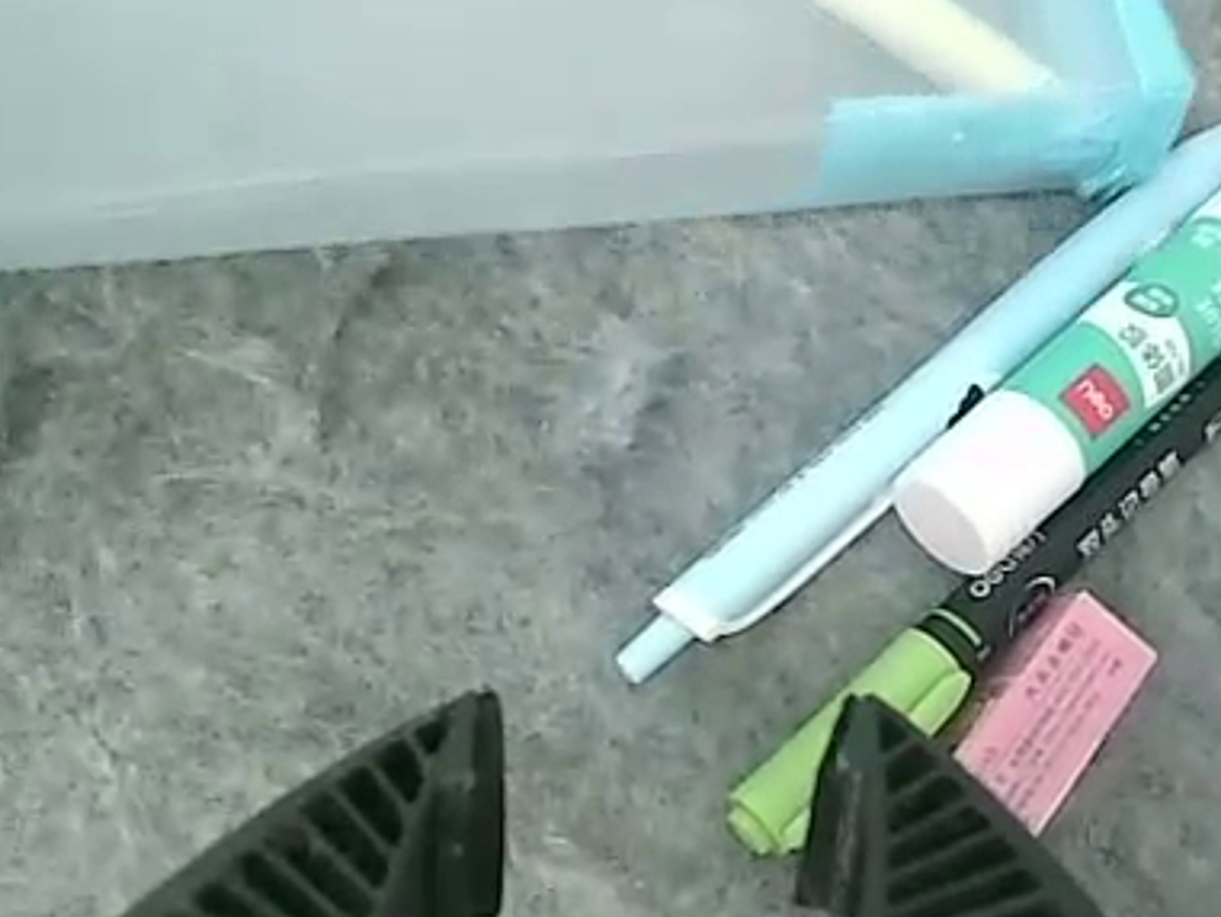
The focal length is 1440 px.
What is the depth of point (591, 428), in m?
0.22
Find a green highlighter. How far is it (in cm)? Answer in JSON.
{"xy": [927, 671], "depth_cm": 21.0}
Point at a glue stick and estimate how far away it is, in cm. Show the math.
Location: (1084, 395)
Edges: (1070, 324), (1152, 415)
Apparent size = sqrt((1152 - 1070)^2 + (415 - 324)^2) = 122 px
Real size: about 1.8 cm
Depth = focal length * real size / apparent size = 1440 * 1.8 / 122 = 21.2 cm
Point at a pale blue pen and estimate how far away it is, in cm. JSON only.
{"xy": [812, 517], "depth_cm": 21.6}
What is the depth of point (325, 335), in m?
0.22
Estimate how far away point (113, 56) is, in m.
0.23
